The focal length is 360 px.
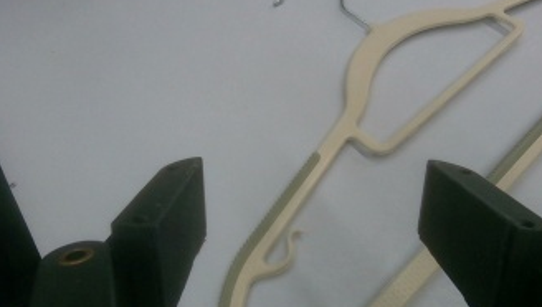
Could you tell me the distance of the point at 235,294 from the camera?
0.17m

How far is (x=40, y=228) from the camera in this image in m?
0.19

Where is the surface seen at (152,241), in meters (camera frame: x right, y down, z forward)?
(-0.022, 0.016, 0.067)

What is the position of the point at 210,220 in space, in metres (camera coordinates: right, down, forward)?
(-0.032, 0.035, 0.190)

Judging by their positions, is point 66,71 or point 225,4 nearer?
point 66,71

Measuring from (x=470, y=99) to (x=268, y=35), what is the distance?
0.14 m

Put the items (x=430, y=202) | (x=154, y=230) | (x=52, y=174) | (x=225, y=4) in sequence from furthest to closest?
(x=225, y=4) > (x=52, y=174) > (x=430, y=202) > (x=154, y=230)

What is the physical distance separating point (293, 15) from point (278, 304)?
7.74 inches

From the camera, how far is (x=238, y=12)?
10.46 inches

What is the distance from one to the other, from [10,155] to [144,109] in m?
0.08

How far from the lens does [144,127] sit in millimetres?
219

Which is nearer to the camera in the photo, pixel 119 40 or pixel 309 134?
pixel 309 134

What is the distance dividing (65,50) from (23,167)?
0.09 meters

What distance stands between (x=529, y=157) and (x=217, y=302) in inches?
7.36

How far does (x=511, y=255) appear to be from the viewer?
0.07m

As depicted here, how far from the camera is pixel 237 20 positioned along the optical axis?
0.857 feet

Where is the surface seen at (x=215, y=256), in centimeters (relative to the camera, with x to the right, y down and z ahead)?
(-2.8, 5.2, 18.1)

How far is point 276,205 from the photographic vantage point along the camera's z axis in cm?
19.1

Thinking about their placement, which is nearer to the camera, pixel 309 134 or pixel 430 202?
pixel 430 202

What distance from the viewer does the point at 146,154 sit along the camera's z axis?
0.21 metres

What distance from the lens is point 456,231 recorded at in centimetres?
8.4

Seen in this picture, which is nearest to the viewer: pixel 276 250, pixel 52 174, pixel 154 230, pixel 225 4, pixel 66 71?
pixel 154 230

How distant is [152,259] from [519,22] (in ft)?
0.97
